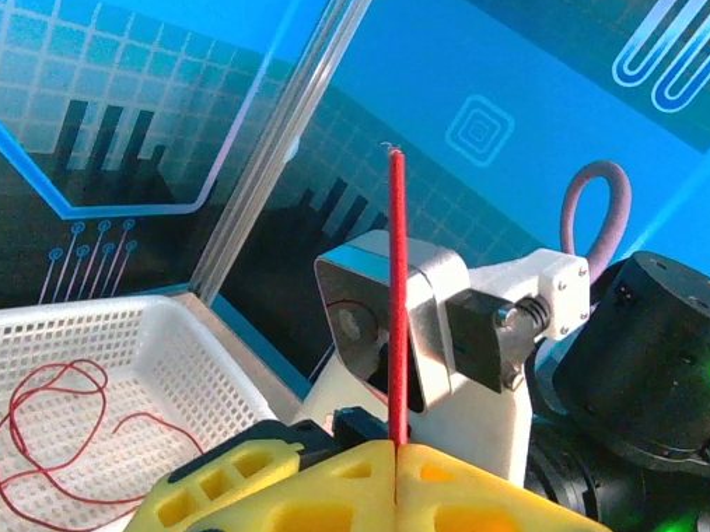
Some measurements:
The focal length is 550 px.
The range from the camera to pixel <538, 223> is 686 millimetres.
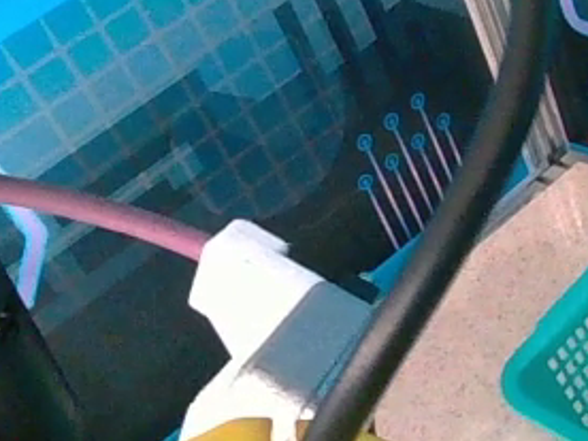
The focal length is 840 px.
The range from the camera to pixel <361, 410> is 67 millimetres.
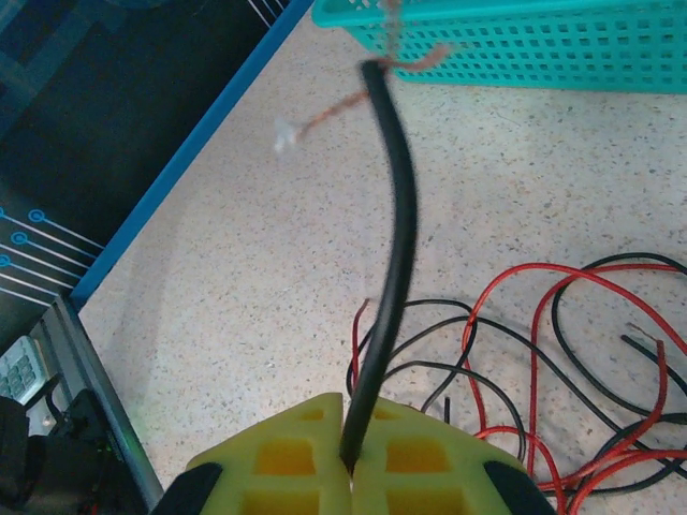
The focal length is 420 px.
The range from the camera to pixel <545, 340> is 252 millimetres.
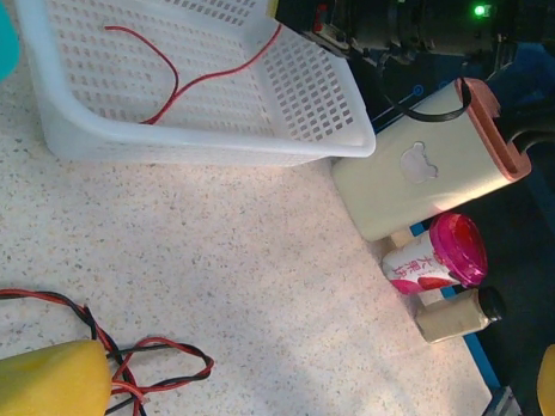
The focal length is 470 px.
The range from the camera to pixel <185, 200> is 443 millimetres.
